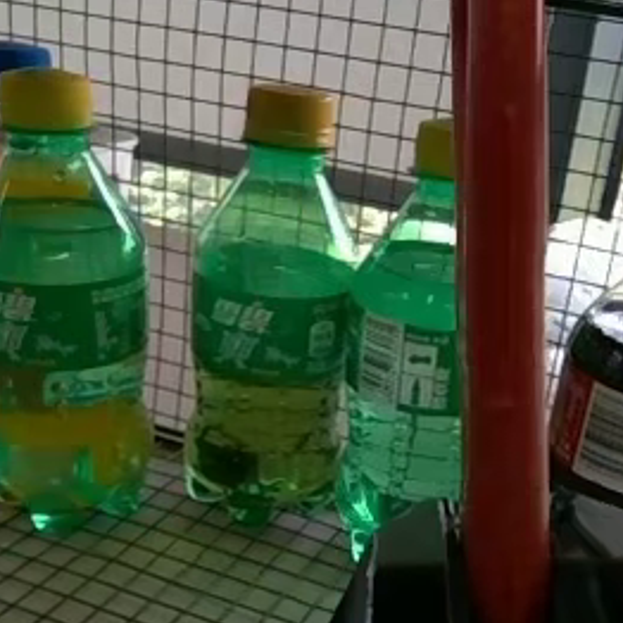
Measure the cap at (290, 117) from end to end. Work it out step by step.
Real size ≈ 2.9 cm
Edges: (246, 117), (334, 117)
Size in the image = 334 − 246 = 88 px
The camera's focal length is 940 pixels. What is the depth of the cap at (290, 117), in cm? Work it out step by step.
Depth = focal length × real size / size in the image = 940 × 2.9 / 88 = 31.0 cm
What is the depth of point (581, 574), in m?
0.071
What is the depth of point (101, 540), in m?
0.340
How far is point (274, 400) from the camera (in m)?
0.327
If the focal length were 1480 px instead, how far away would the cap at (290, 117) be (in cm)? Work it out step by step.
Depth = focal length × real size / size in the image = 1480 × 2.9 / 88 = 48.8 cm
